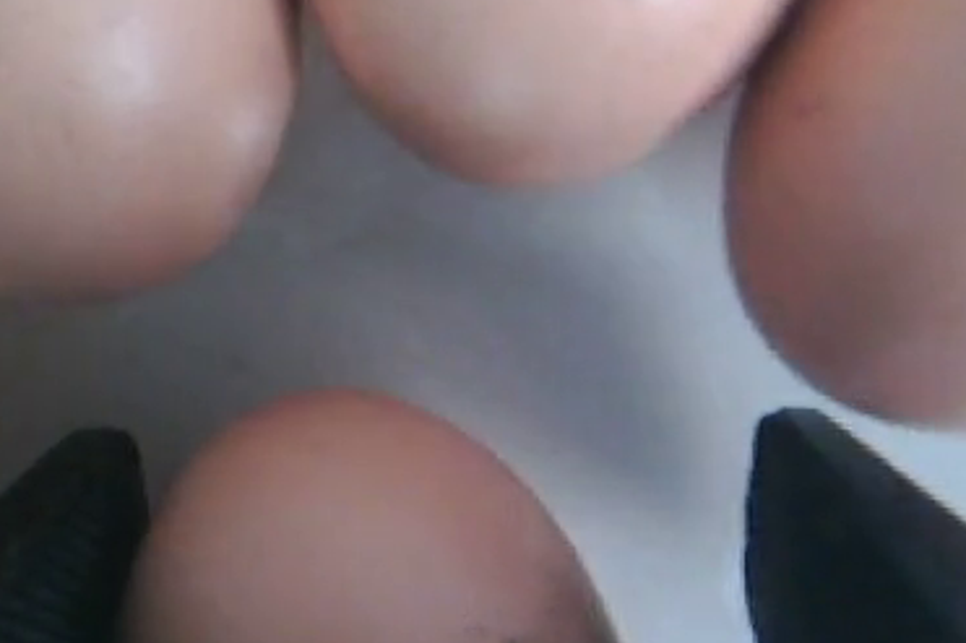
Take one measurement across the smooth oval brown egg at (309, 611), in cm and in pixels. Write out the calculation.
True span ~ 3.5 cm
Edges: (128, 611), (602, 611)
Apparent span = 602 - 128 = 474 px
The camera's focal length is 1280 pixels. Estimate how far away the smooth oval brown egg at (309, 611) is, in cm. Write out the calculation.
Distance from the camera = focal length * true span / apparent span = 1280 * 3.5 / 474 = 9.5 cm
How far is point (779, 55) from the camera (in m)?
0.10
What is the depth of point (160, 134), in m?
0.09
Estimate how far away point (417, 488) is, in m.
0.09
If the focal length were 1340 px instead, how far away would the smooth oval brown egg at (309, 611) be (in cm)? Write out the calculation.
Distance from the camera = focal length * true span / apparent span = 1340 * 3.5 / 474 = 9.9 cm
